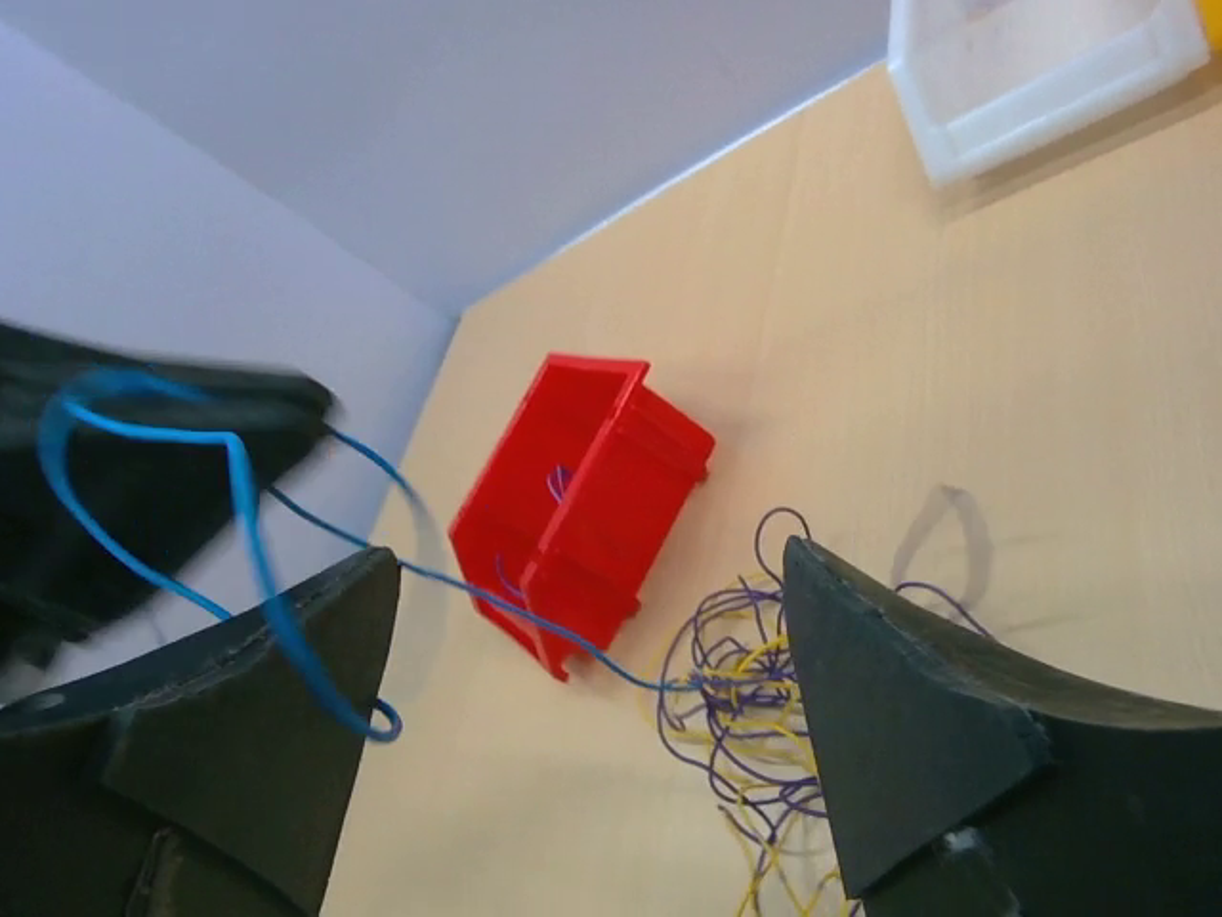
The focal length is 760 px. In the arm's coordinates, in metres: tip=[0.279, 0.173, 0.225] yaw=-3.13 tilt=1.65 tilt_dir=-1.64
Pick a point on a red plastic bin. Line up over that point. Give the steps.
Red plastic bin: at (566, 553)
Spot straight below the gripper: (1027, 836)
Error right in the picture: about -0.158 m
Error up in the picture: about 0.173 m
Picture right, in the arm's axes = (cos(yaw), sin(yaw)) = (cos(-3.13), sin(-3.13)) = (-1.000, -0.012)
Picture up, in the arm's axes = (-sin(yaw), cos(yaw)) = (0.012, -1.000)
Move = error right * picture right + error up * picture up = -0.158 * (-1.000, -0.012) + 0.173 * (0.012, -1.000) = (0.160, -0.171) m
Target = tip + move = (0.279, 0.173) + (0.160, -0.171) = (0.439, 0.002) m
Length of the move = sqrt(0.160^2 + (-0.171)^2) = 0.234 m
Lined up already (within 0.02 m)? 0.234 >= 0.02, so no
